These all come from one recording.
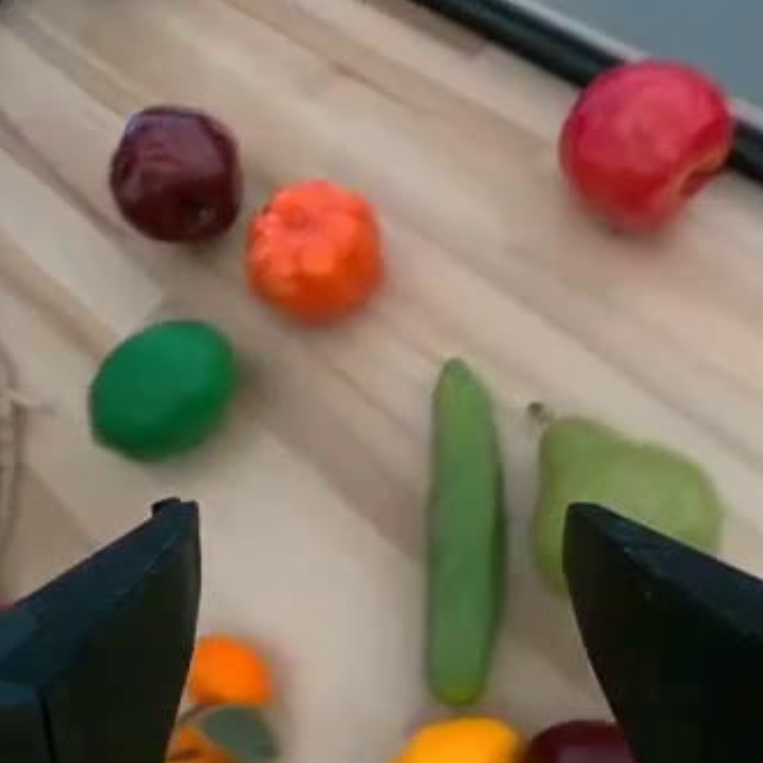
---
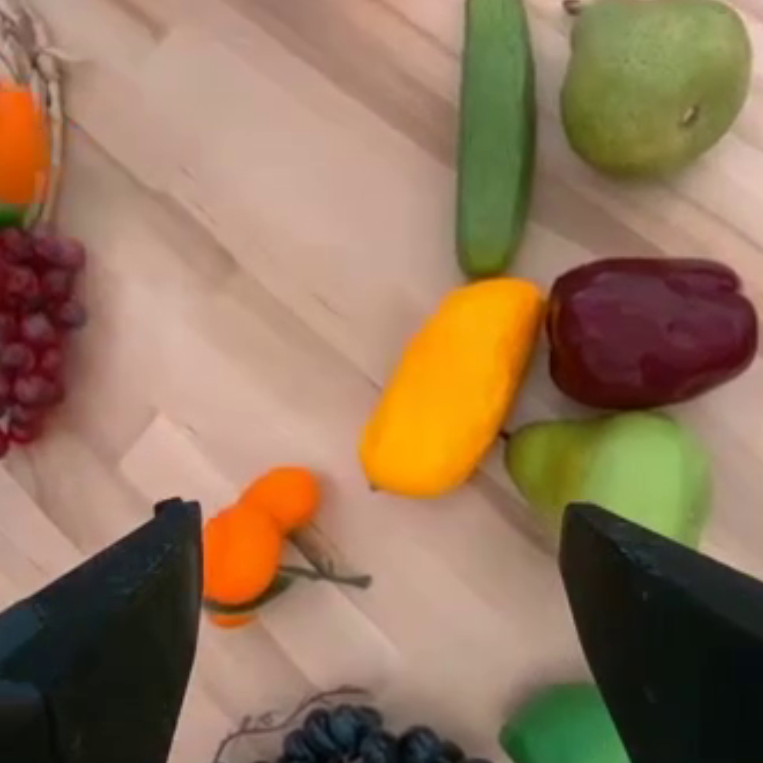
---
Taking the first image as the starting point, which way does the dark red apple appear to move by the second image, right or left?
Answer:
Right.
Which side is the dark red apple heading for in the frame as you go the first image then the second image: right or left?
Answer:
Right.
